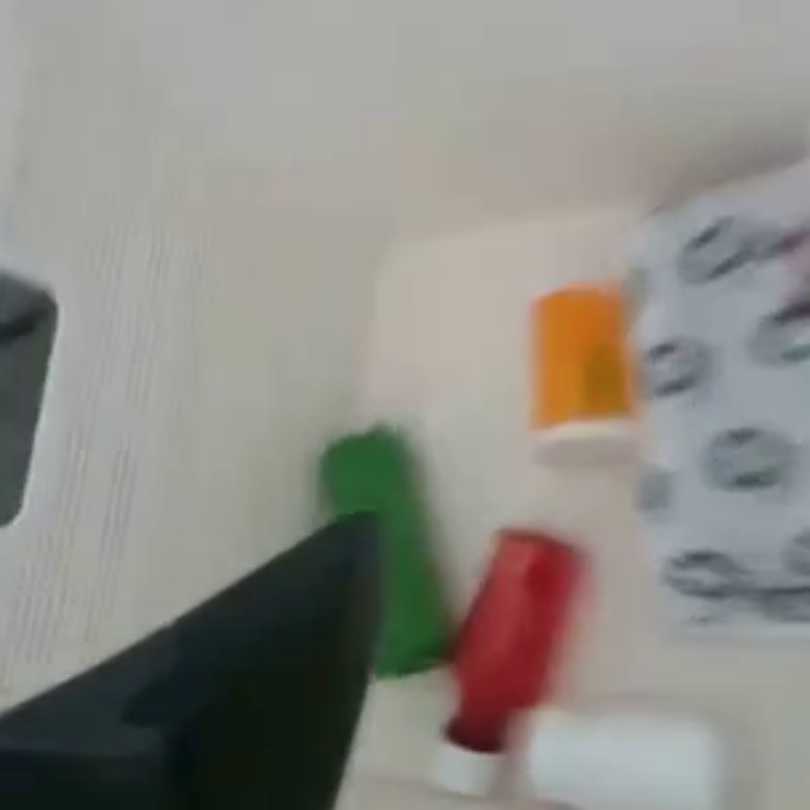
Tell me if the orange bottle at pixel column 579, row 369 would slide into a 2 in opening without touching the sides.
yes
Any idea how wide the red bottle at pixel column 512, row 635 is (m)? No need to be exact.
Best guess: 0.04 m.
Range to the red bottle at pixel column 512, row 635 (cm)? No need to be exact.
It's about 33 cm away.
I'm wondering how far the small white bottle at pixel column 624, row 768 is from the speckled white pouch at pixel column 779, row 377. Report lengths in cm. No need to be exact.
Around 15 cm, point to point.
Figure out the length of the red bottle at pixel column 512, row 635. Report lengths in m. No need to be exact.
I'd put the red bottle at pixel column 512, row 635 at 0.10 m.
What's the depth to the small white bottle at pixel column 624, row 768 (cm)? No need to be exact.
I'd estimate 31 cm.
